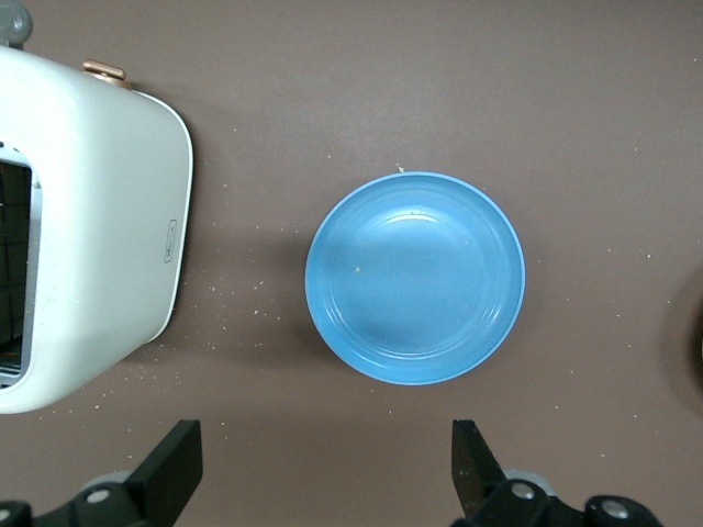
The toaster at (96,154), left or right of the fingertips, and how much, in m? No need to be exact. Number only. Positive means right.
-0.14
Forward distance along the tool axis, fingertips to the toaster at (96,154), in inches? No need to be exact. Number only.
4
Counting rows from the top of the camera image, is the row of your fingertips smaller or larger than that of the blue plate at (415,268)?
larger
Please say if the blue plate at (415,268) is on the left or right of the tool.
right
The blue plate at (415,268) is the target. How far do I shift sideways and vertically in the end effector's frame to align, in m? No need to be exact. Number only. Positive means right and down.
[0.07, -0.04]
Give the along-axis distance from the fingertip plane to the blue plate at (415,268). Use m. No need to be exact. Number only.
0.24
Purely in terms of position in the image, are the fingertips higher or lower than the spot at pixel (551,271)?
lower
